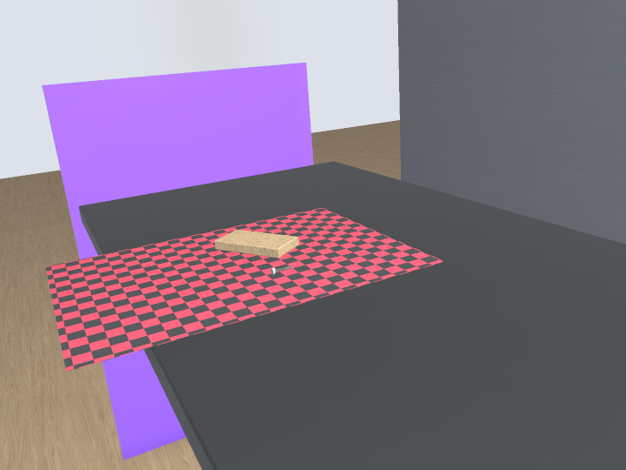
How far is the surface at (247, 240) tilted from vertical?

approx. 89 degrees

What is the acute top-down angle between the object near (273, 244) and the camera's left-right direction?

approx. 29 degrees

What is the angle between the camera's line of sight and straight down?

approx. 71 degrees

